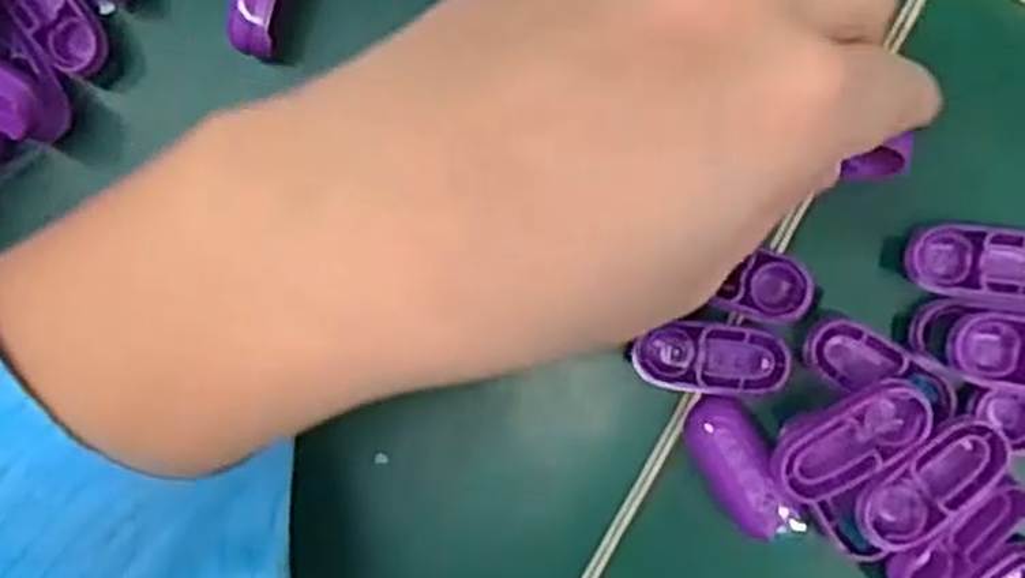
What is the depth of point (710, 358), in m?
0.234
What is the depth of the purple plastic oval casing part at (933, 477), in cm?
22.0
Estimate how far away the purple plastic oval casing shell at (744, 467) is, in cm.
23.4
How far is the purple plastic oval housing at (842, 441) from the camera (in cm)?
22.3
